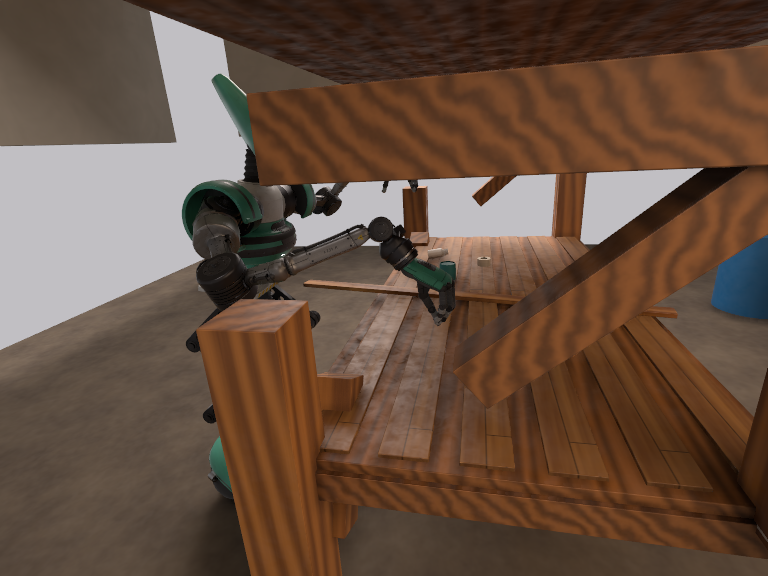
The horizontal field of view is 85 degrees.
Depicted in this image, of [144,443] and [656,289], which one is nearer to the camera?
[656,289]

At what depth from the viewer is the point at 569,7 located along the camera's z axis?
520mm

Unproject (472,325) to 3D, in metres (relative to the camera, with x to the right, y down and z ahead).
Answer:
(0.245, 0.104, 1.163)

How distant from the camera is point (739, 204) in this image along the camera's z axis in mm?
412

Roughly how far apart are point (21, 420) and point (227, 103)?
2292 mm

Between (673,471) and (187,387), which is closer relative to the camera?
(673,471)

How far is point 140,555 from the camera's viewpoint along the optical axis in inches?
57.59

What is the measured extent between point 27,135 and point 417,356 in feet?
12.819

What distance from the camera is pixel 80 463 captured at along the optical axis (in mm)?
1925

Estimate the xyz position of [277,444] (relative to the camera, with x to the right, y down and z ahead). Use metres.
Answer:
(-0.158, 0.233, 0.623)

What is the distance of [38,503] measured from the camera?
171.3 cm

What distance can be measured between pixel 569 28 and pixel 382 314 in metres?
0.848

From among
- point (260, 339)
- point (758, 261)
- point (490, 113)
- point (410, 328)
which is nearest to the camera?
point (490, 113)

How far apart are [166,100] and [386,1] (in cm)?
526.0

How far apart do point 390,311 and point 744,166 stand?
3.198ft

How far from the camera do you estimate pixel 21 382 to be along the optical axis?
2.672 meters

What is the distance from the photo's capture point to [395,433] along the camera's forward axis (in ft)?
2.464

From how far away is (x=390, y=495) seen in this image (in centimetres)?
69.0

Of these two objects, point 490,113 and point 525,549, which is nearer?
point 490,113

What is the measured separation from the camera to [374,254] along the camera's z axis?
522.7 centimetres

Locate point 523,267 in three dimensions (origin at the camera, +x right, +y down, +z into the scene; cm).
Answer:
(54.6, -8.0, 164.1)

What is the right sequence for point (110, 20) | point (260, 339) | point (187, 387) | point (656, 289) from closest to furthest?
point (656, 289) → point (260, 339) → point (187, 387) → point (110, 20)

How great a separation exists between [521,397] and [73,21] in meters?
4.806
